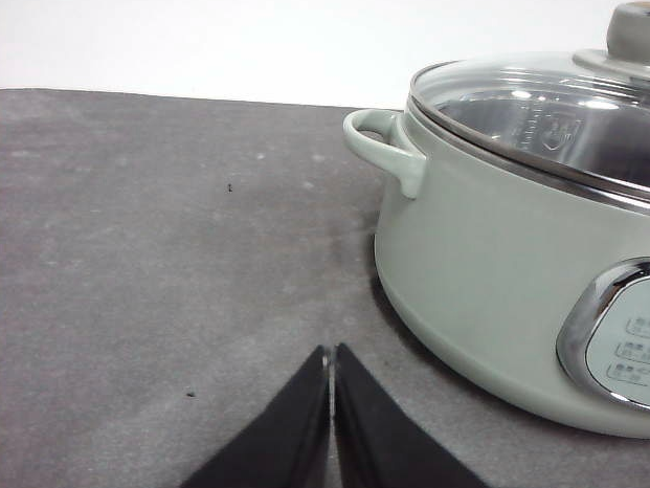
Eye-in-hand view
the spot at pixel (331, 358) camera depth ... 4.9 inches.
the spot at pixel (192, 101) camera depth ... 27.1 inches.
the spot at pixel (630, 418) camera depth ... 8.4 inches.
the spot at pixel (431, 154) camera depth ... 9.2 inches.
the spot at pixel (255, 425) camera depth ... 3.4 inches.
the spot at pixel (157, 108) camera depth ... 25.5 inches.
